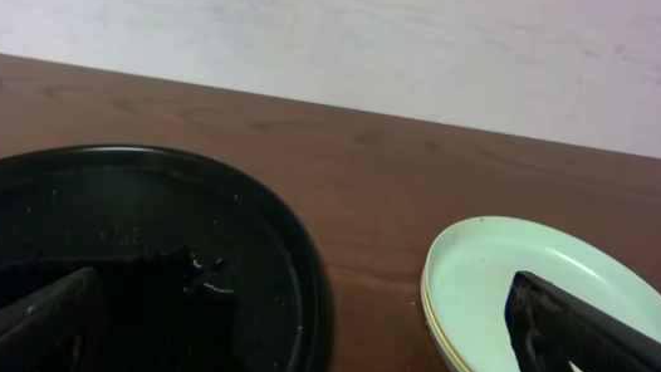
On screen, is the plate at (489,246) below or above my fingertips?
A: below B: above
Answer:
B
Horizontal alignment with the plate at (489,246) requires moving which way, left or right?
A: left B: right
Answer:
B
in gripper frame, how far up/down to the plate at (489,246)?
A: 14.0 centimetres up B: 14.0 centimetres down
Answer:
B
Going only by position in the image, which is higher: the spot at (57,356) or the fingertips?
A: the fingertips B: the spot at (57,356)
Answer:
A
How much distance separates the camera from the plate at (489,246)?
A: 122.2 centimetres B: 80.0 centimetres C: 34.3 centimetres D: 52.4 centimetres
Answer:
C
